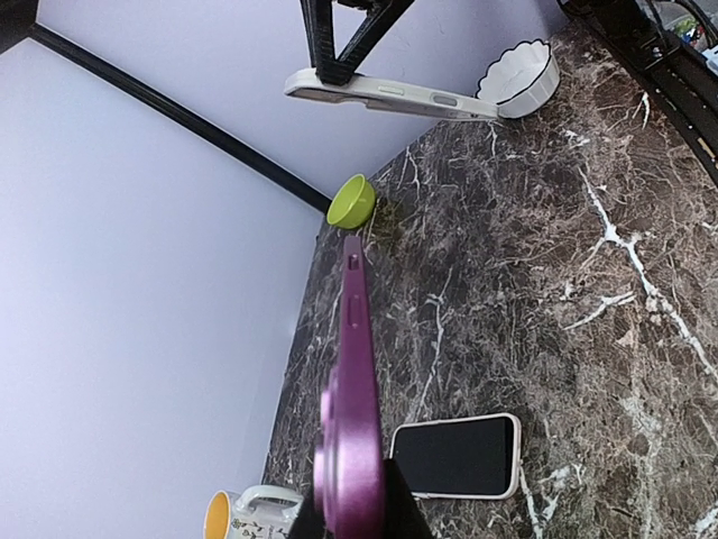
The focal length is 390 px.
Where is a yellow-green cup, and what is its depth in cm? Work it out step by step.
Location: (352, 204)
Edges: (341, 227), (365, 180)
Size in pixels = √((365 - 341)² + (227 - 180)²) = 53 px
Real size ≈ 9.8 cm
Depth = focal length × real size / size in pixels = 390 × 9.8 / 53 = 72.1 cm
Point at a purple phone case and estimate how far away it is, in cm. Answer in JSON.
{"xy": [348, 463], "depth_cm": 5.5}
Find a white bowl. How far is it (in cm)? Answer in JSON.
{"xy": [530, 61], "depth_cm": 47.8}
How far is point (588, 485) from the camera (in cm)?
21.4
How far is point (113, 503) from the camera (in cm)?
44.8
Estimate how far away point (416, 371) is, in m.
0.430
